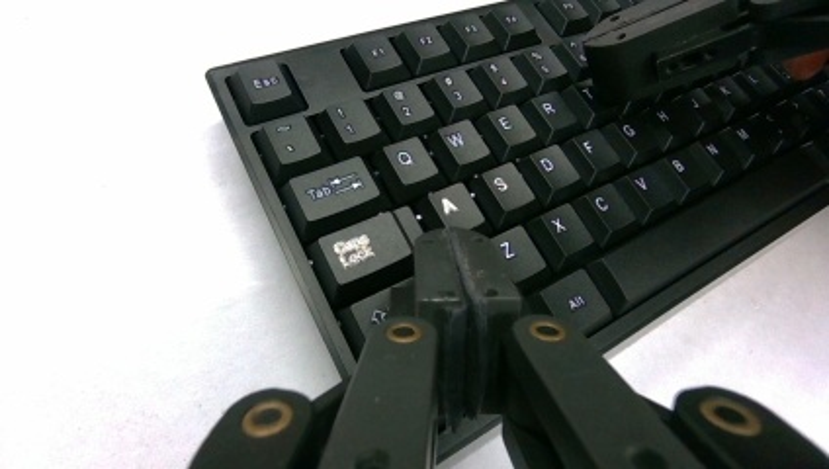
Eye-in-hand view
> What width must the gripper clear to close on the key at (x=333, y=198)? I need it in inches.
0.7
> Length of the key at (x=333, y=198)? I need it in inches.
1.0
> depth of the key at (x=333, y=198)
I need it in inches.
4.5
